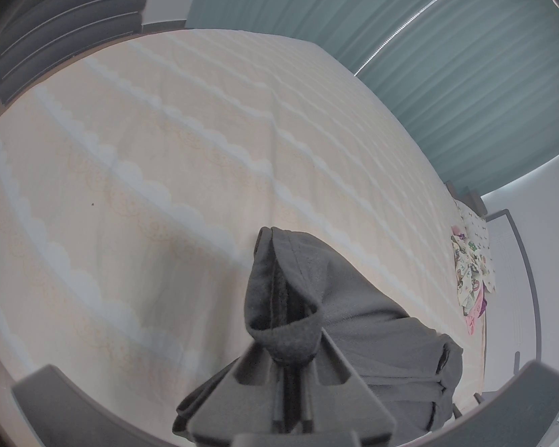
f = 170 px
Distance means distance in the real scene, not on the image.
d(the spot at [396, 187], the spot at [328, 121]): 202 mm.
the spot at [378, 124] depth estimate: 486 mm.
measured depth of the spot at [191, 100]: 154 mm.
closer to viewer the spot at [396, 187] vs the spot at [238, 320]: The spot at [238, 320].
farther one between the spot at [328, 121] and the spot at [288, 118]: The spot at [328, 121].
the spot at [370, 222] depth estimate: 220 mm.
